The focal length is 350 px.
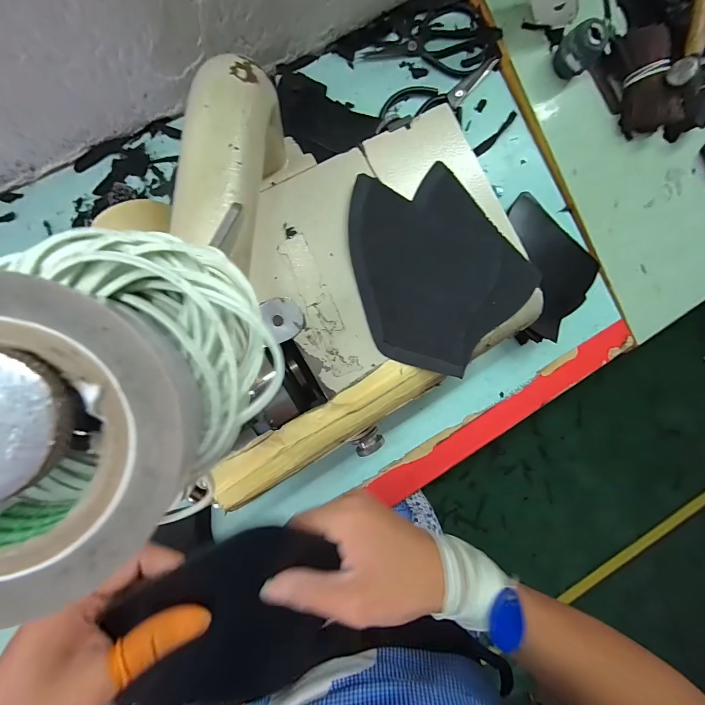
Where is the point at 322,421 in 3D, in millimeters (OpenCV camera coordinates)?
(-24, 56, 285)

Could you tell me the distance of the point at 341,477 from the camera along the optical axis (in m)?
0.428

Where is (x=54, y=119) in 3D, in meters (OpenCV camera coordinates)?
(-0.289, -0.226, 0.338)

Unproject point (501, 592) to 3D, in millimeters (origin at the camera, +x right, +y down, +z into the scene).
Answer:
(92, 148, 215)

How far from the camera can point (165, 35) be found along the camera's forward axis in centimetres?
31.7

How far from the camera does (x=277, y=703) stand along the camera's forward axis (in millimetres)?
239

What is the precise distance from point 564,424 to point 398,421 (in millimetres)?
1111

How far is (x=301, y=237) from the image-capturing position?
28.3cm

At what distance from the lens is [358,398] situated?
0.943 ft

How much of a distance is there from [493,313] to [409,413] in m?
0.183

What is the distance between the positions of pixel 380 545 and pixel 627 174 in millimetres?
568

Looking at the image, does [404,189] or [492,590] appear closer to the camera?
[492,590]

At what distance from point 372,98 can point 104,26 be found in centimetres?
27.4

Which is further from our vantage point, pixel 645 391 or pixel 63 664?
pixel 645 391

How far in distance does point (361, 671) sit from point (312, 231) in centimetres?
32.5

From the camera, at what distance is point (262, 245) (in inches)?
10.90

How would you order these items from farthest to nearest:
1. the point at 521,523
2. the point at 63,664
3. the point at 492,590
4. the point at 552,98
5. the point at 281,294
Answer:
the point at 521,523, the point at 552,98, the point at 281,294, the point at 492,590, the point at 63,664

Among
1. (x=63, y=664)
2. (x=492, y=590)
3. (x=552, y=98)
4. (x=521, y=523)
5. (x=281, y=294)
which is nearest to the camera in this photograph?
(x=63, y=664)

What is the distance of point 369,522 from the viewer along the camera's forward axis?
0.218m

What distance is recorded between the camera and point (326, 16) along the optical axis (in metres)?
0.385

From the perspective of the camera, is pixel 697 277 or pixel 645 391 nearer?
pixel 697 277

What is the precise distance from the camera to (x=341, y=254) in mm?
287

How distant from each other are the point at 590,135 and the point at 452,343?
40.0cm
